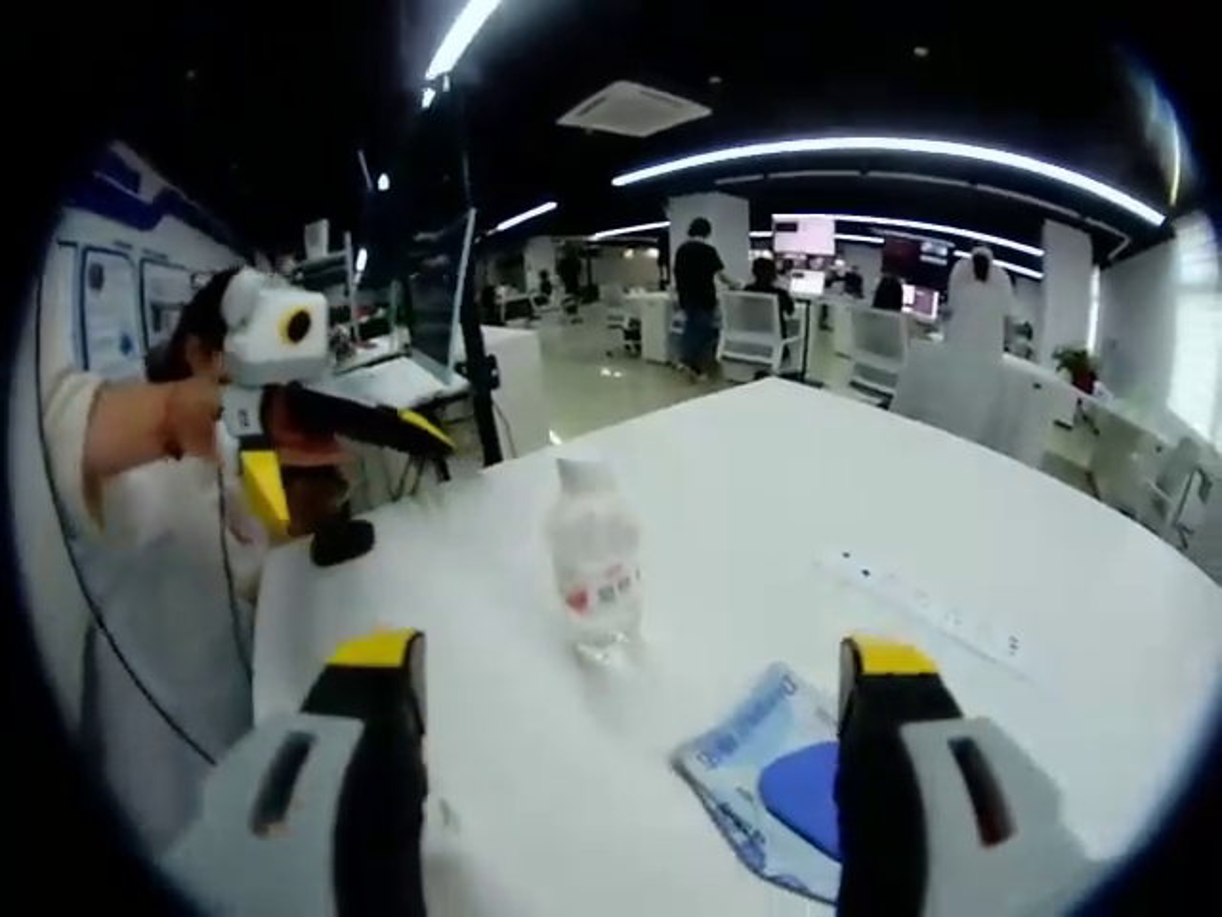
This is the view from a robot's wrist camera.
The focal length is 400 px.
Operator: For a two-finger grasp, how wide is the bottle?
(a) 10.0 cm
(b) 33.2 cm
(c) 18.2 cm
(d) 5.5 cm
Robot: d
Operator: Say the depth of the bottle.
(a) 2.4 cm
(b) 11.1 cm
(c) 5.2 cm
(d) 23.8 cm
Robot: d
